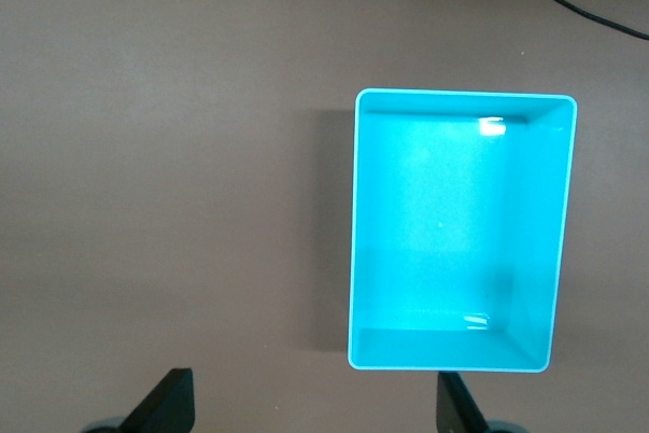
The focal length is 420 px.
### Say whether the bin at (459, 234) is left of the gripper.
no

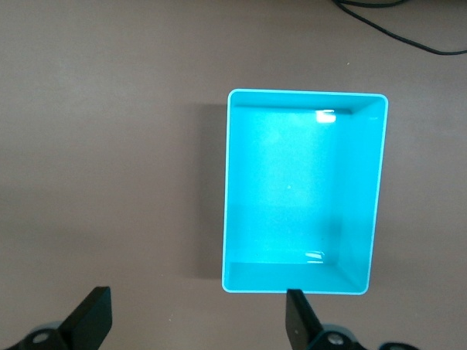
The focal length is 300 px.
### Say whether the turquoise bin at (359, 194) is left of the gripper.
no

